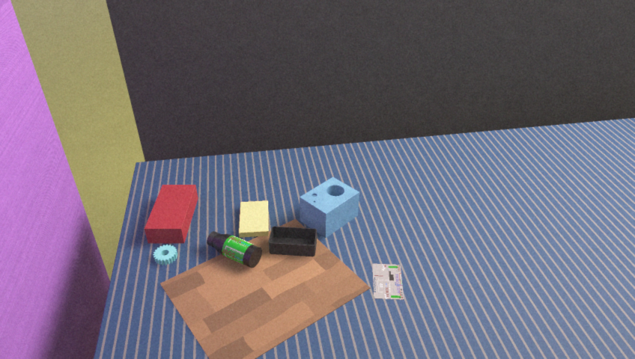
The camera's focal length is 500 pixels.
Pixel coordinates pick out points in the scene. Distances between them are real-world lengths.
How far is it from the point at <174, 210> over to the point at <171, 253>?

0.103 m

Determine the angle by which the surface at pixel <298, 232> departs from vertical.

0 degrees

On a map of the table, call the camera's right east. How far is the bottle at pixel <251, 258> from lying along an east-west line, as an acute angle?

30 degrees

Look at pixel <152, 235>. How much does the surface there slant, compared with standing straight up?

0 degrees

